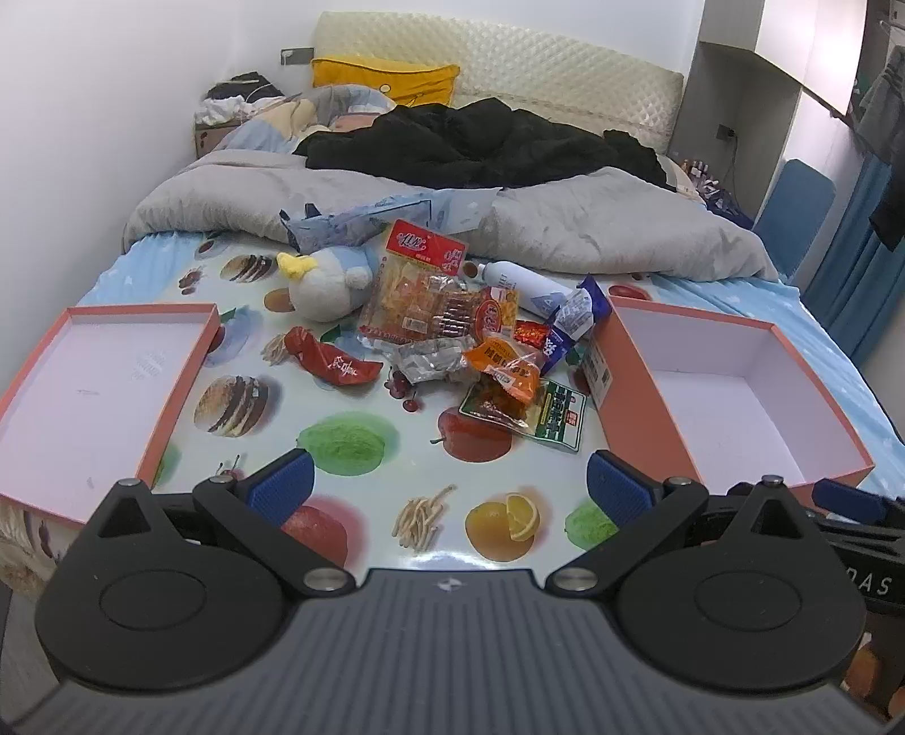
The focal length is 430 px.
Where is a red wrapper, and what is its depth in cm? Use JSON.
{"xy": [334, 359], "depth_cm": 48.8}
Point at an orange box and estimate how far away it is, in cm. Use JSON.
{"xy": [729, 389], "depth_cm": 57.7}
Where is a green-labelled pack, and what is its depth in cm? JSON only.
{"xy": [531, 409], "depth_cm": 49.5}
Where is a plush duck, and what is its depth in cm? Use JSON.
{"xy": [328, 282], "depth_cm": 51.1}
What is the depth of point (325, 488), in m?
0.378
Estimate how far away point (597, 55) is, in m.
1.539
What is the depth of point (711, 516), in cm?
7.9
